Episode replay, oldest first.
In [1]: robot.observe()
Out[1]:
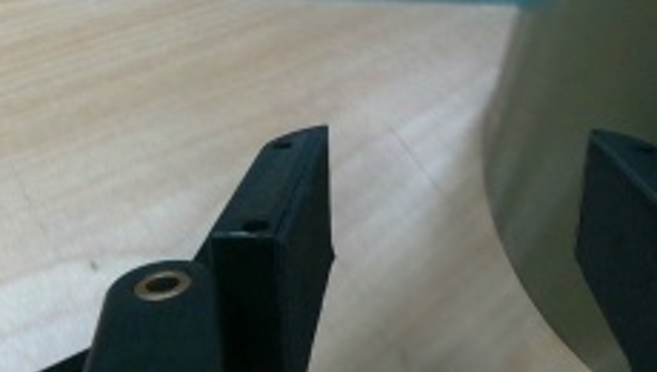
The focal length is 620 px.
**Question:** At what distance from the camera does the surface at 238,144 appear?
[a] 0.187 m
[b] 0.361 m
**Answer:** a

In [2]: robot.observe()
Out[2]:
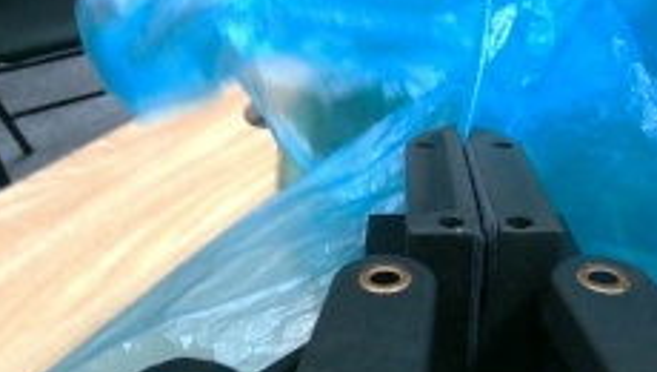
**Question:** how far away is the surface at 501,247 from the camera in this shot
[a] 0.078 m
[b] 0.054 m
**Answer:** a

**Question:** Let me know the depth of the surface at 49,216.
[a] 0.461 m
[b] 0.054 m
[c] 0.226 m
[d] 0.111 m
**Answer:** a

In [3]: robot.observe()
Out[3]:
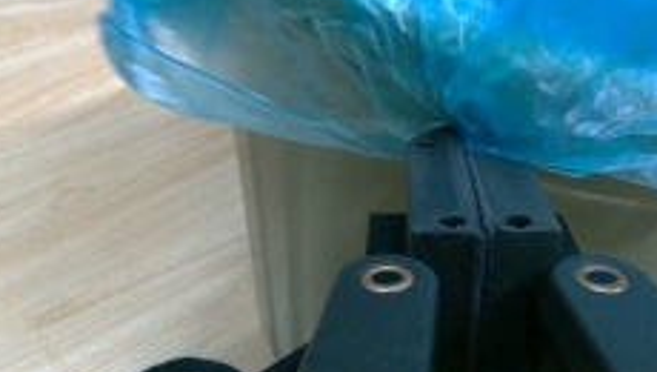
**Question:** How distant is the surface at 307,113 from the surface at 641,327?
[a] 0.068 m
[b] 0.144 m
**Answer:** a

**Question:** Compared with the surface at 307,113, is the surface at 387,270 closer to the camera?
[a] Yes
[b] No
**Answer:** a

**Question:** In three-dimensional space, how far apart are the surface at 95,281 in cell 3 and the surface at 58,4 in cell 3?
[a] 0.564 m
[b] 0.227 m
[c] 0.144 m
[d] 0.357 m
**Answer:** b

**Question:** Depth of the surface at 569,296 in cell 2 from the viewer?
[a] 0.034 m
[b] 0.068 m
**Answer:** b

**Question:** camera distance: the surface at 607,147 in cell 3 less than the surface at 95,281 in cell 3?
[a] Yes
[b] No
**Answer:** a

